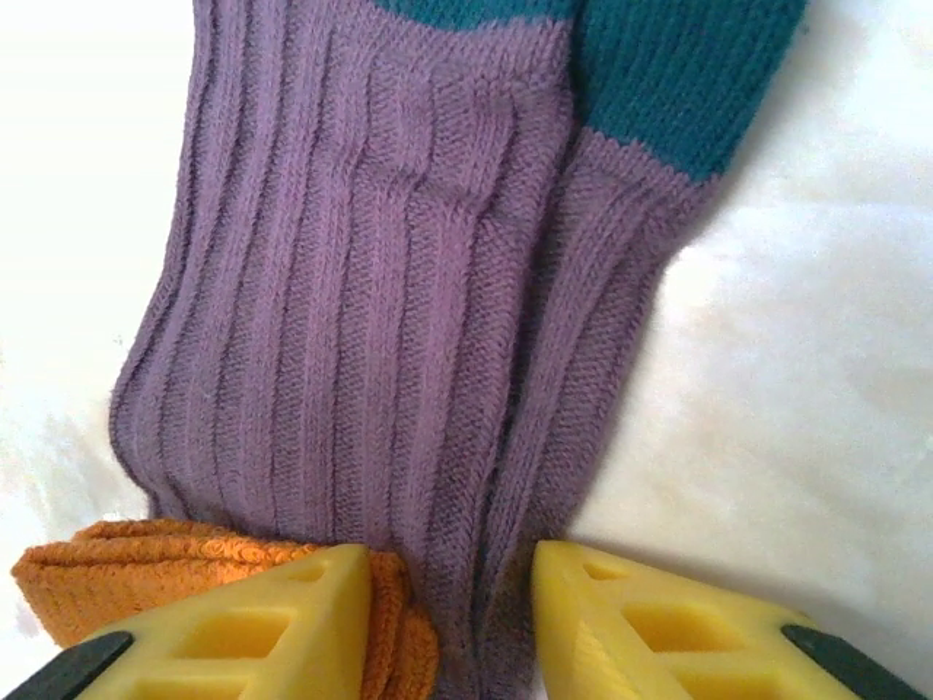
Suppose the robot is aiming for the orange cuff but is positioned above the sock at column 312, row 390 by mistake. To fix this, should it move left or right? -> left
Would a small leftward shift of the gripper, as seen by the wrist camera, take it toward or away from the orange cuff? -> toward
